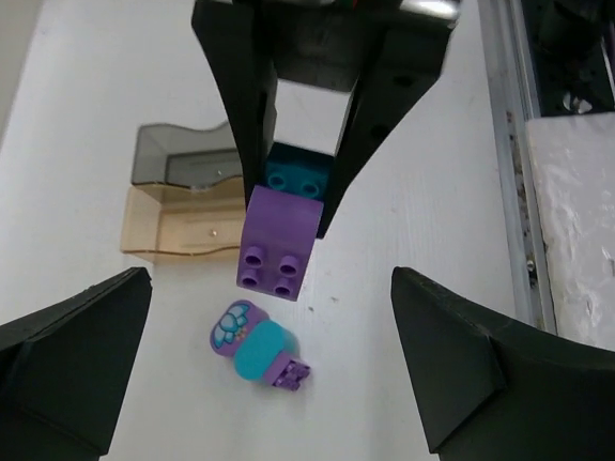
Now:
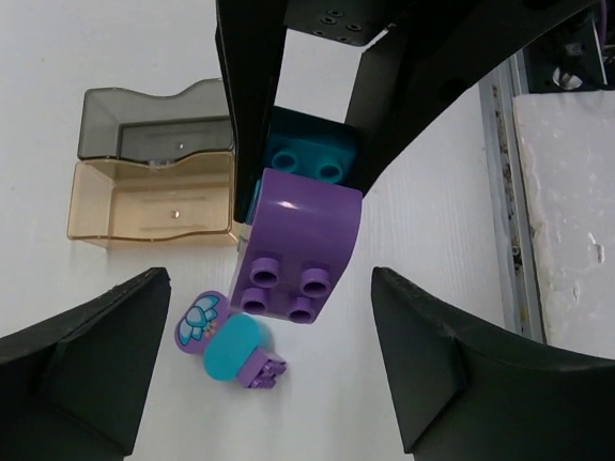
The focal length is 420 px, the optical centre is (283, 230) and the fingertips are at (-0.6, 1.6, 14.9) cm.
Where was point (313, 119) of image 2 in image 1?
[301, 150]
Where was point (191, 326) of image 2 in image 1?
[225, 331]
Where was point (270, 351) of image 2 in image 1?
[295, 356]
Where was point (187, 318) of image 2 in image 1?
[221, 323]
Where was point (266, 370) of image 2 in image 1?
[290, 370]
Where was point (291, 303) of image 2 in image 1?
[276, 282]
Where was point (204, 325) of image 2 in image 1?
[236, 330]
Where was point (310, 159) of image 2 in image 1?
[296, 180]
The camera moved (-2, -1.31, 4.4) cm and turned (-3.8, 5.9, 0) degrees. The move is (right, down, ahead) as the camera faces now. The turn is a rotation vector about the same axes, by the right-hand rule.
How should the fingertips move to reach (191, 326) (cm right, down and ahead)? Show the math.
Same point in image 1: (225, 331)
Lens distortion: small
Without the rotation = (225, 331) rotated by (3.8, -5.9, 0) degrees = (181, 304)
Parallax in y = 304 - 326 = -22 px
Pixels from centre = 304 - 230 = 74 px
Depth = (focal length × move down - pixels from centre × move ahead) / parallax = (420 × (-1.31) - 74 × 4.4) / (-22) = (-550.2 - 325.6) / (-22) = -875.8 / (-22) = 39.8 cm
Right of the camera = (x - centre x) × depth / focal length = (191 - 283) × 39.8 / 420 = -8.7 cm
Down from the camera = (y - centre y) × depth / focal length = (326 - 230) × 39.8 / 420 = 9.1 cm
From the fingertips = (right, down, depth) - fingertips = (-8.7, 9.1, 39.8) - (-0.6, 1.6, 14.9) = (-8.1, 7.5, 24.9) cm
Between the fingers? no
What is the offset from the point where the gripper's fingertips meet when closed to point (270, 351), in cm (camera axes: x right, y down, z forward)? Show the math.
Same point in image 1: (295, 356)
Lens distortion: small
Without the rotation = (295, 356) rotated by (3.8, -5.9, 0) degrees = (252, 326)
Parallax in y = 326 - 351 = -25 px
Pixels from centre = 326 - 230 = 96 px
Depth = (focal length × move down - pixels from centre × move ahead) / parallax = (420 × (-1.31) - 96 × 4.4) / (-25) = (-550.2 - 422.4) / (-25) = -972.6 / (-25) = 38.9 cm
Right of the camera = (x - centre x) × depth / focal length = (270 - 283) × 38.9 / 420 = -1.2 cm
Down from the camera = (y - centre y) × depth / focal length = (351 - 230) × 38.9 / 420 = 11.2 cm
From the fingertips = (right, down, depth) - fingertips = (-1.2, 11.2, 38.9) - (-0.6, 1.6, 14.9) = (-0.6, 9.6, 24.0) cm
Between the fingers? no
